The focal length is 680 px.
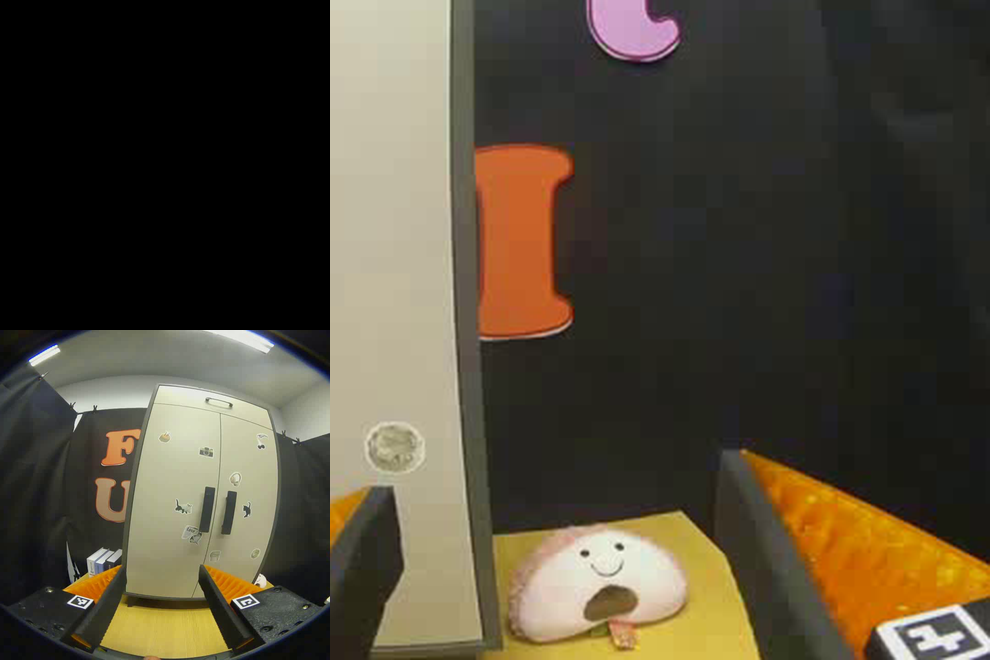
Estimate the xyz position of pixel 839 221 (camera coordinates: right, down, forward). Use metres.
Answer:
(0.340, -0.218, 1.183)

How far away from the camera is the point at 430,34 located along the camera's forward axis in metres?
0.404

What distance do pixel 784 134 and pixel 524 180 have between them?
0.480 meters

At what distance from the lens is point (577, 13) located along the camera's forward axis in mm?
919

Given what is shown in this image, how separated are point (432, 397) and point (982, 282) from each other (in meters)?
0.823

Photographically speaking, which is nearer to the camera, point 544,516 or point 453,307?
point 453,307

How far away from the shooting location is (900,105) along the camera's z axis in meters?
1.002

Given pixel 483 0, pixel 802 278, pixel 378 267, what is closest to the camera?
pixel 378 267

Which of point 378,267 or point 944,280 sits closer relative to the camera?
point 378,267

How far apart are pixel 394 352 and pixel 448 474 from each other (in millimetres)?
121

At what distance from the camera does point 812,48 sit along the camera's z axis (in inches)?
42.79

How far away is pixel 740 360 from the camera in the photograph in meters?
1.168

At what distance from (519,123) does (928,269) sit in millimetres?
711

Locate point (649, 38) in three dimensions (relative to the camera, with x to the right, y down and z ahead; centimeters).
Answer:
(-0.4, -53.4, 96.8)

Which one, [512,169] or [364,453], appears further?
[512,169]

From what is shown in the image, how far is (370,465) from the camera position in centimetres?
46.2

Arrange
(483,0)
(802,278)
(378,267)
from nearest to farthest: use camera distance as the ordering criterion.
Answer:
(378,267) → (483,0) → (802,278)

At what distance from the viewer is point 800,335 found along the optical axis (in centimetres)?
120.4

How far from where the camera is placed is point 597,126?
977 millimetres

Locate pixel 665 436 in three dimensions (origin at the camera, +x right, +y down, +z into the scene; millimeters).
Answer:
(15, 216, 1153)

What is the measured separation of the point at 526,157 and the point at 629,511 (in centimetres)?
72.8

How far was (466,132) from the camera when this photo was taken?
430 millimetres

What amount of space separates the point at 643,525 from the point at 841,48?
103.6 cm
